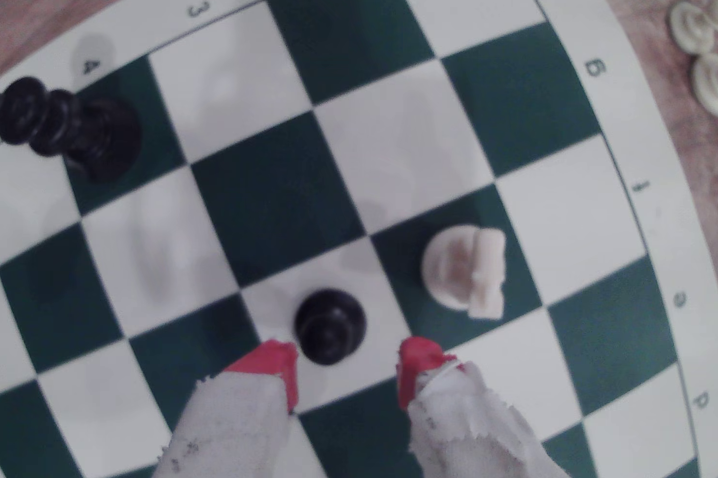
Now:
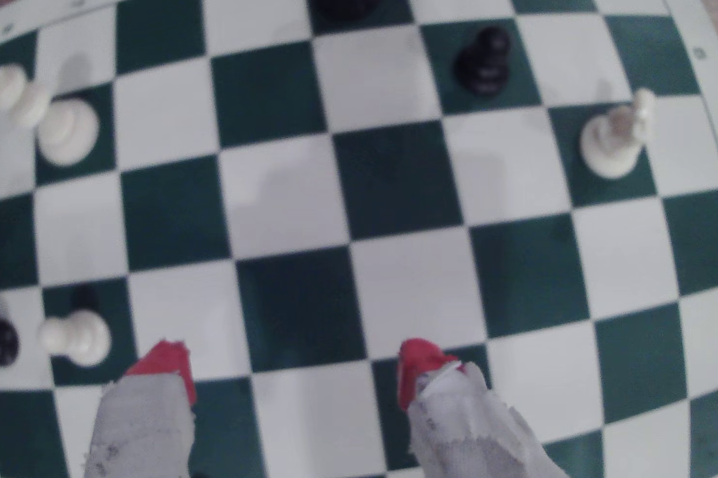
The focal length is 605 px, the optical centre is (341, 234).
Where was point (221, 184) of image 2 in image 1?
[54, 405]
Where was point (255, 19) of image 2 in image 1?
[23, 209]
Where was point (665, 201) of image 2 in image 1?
[555, 304]
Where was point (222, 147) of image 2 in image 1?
[41, 366]
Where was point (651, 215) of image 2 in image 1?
[536, 330]
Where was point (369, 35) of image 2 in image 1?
[138, 198]
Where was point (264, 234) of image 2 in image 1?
[107, 447]
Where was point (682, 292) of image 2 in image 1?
[588, 404]
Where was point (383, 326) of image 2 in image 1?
out of view
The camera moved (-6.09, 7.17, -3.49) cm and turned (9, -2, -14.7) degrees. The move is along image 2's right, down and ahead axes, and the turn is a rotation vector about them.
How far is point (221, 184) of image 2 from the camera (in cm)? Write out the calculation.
Match in image 1: (54, 405)
Lens distortion: too large to triangulate
Depth ≈ 19.3 cm
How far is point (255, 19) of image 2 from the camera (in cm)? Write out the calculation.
Match in image 1: (23, 209)
Lens distortion: too large to triangulate
Depth ≈ 20.4 cm
